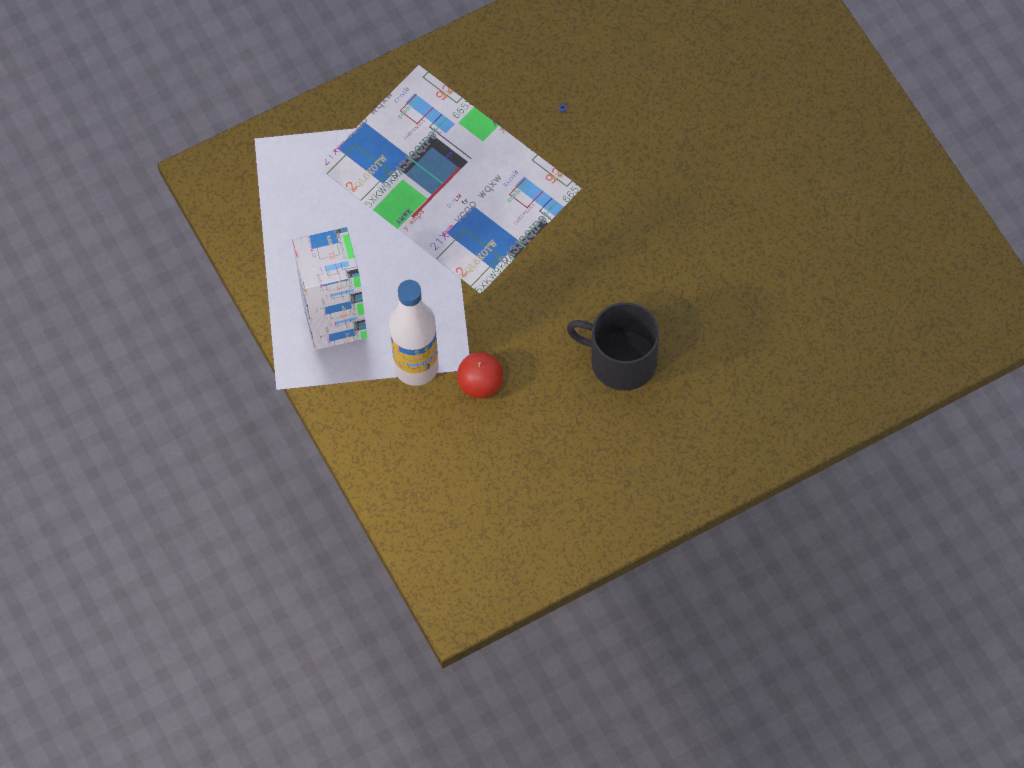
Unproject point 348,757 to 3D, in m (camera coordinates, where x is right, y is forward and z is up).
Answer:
(-0.244, 4.906, -0.558)

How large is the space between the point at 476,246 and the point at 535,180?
128 mm

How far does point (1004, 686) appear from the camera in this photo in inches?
194.47

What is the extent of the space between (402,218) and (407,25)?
1.017 m

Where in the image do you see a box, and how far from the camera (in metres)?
(330, 288), 4.233 metres

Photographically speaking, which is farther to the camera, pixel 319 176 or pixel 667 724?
pixel 667 724

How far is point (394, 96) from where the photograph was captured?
4.544m

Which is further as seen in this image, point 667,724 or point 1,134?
point 1,134

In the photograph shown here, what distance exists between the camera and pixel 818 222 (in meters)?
4.459

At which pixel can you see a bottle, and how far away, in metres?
(413, 336), 4.232 metres

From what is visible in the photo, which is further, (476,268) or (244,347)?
(244,347)

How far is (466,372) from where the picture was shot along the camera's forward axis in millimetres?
4316

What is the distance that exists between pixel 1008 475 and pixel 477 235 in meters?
1.082

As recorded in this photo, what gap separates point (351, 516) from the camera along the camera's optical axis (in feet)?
16.611

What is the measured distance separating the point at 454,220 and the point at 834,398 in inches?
22.51

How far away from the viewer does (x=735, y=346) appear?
14.386 ft

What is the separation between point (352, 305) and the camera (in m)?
4.294

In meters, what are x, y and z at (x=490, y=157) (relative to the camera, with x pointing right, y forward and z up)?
(-0.029, 4.504, 0.311)

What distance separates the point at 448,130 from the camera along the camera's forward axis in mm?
4522
